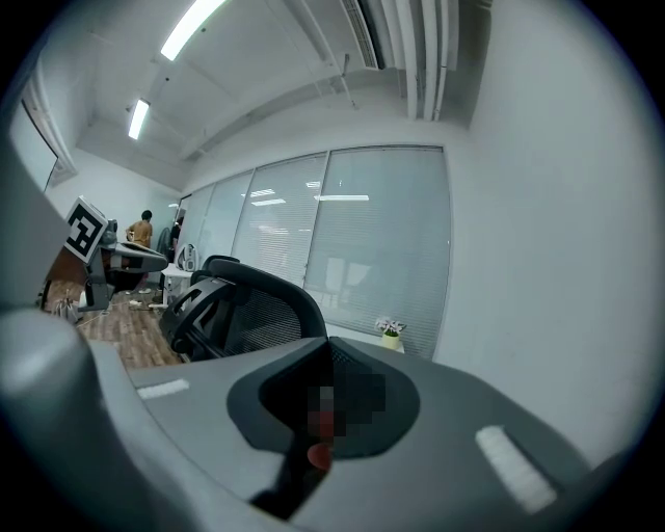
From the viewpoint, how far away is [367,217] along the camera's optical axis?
115.9 centimetres

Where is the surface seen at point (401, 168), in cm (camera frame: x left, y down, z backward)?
(-57.4, -76.3, -109.9)

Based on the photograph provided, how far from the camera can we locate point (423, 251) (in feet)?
3.23

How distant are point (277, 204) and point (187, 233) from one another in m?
2.27

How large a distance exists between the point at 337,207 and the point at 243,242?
1120 mm

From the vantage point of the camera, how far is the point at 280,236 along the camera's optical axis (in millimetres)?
1443

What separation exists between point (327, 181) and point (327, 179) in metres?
0.02

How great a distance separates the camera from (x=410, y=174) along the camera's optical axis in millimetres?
1067

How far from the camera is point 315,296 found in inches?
48.65

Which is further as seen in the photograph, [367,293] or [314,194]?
[314,194]

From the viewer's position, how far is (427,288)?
0.95 metres

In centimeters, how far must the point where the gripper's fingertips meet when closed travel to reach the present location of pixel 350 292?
105.4

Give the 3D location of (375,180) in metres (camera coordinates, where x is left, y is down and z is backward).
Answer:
(-0.366, -0.674, -1.168)

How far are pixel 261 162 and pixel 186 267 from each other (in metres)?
1.73

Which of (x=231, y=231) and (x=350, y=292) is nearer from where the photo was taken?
(x=350, y=292)

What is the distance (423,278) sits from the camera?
96.4cm

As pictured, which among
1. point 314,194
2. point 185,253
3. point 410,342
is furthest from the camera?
point 185,253

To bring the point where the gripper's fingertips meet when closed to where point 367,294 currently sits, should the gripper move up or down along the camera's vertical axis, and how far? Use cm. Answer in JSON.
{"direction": "down", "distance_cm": 17.1}

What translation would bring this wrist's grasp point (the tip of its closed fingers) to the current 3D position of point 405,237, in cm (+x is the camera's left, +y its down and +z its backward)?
(-53.5, -23.4, -93.2)

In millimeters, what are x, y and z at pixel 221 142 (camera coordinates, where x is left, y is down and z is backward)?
(2248, -2490, -2390)

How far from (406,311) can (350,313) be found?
395 mm

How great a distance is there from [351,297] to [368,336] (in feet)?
0.97

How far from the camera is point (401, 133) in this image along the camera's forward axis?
1.11m

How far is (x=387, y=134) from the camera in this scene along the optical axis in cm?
115.8

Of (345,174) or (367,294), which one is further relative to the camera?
(345,174)

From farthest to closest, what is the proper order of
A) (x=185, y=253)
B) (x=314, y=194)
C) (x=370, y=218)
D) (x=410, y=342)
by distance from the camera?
(x=185, y=253)
(x=314, y=194)
(x=370, y=218)
(x=410, y=342)

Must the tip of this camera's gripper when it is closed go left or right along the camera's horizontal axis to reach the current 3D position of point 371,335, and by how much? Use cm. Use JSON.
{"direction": "right", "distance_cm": 29.3}
